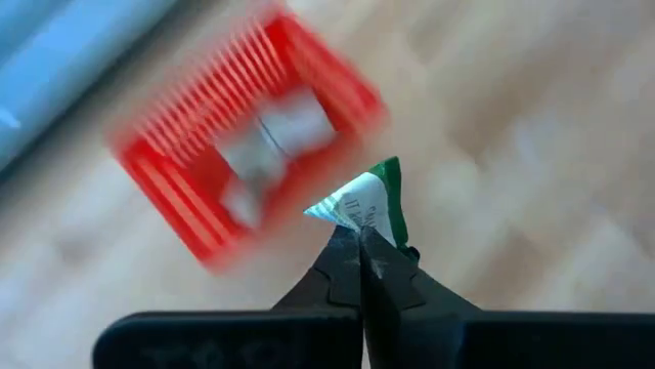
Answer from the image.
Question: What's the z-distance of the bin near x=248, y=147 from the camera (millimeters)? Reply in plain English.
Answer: Looks like 265 millimeters.

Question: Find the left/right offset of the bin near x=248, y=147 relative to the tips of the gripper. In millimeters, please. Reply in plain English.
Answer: 76 millimeters left or so.

